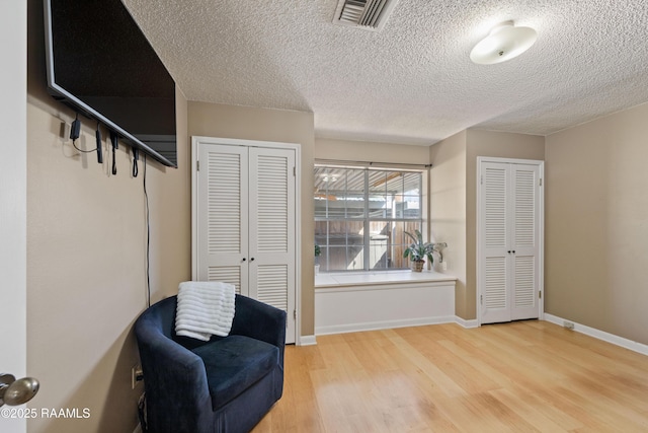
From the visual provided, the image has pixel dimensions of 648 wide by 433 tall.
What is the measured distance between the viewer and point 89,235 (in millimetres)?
1155

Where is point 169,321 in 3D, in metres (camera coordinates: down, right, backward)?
(0.73, -1.07, -1.81)

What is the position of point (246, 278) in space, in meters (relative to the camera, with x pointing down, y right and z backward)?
(0.60, -0.75, -2.54)

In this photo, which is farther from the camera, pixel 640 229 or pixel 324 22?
pixel 640 229

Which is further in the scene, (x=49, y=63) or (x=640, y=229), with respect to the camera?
(x=640, y=229)

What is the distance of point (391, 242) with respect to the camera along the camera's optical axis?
12.9 feet

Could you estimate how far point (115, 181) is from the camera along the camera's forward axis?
137 cm

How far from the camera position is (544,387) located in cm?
200

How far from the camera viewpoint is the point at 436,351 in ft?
8.45

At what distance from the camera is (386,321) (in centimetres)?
314

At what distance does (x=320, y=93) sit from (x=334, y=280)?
2.07m

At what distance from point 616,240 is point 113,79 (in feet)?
14.2

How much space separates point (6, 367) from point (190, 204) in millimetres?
2056

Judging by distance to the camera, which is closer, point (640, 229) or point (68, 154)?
point (68, 154)

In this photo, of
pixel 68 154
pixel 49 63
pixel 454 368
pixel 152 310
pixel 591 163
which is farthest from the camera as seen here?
pixel 591 163

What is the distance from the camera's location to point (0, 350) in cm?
51

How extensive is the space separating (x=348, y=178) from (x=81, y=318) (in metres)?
3.18

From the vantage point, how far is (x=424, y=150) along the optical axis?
389 cm

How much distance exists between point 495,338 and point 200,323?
2.99 metres

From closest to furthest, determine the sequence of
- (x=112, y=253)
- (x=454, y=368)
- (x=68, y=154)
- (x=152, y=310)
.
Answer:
(x=68, y=154), (x=112, y=253), (x=152, y=310), (x=454, y=368)

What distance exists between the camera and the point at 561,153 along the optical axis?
322 cm

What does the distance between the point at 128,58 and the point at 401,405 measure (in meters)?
2.65

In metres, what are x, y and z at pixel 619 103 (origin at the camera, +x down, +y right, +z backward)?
(-1.07, 2.82, -2.50)
